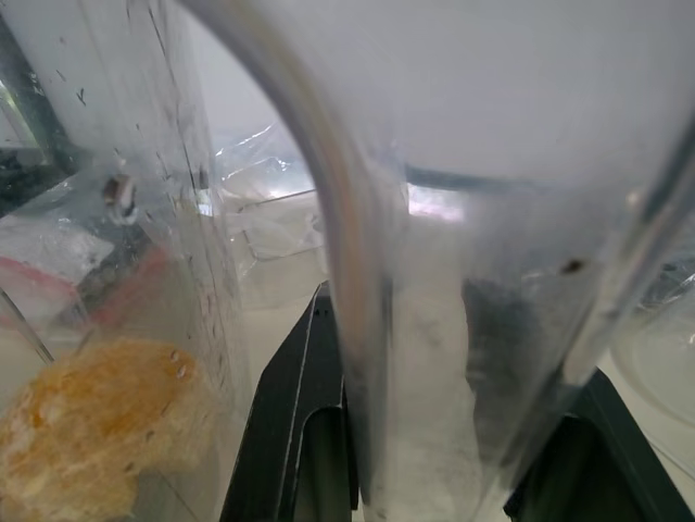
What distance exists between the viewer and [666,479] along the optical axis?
0.203ft

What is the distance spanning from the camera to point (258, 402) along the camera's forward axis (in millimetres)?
63

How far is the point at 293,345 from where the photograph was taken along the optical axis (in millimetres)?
73

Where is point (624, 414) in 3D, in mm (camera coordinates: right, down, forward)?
(44, 25, 67)

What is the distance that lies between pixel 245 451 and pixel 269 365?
0.049 feet

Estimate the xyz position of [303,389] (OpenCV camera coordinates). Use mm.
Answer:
(-6, 19, 63)

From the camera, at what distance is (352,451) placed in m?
0.067

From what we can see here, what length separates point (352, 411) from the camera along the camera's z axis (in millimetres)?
65

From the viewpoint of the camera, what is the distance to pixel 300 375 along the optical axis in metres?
0.066

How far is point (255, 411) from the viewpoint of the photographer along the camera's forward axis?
6.1 cm

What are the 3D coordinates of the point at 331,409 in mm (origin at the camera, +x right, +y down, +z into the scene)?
(-2, 22, 61)

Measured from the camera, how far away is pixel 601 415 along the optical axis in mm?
63

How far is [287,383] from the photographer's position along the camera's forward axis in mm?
65
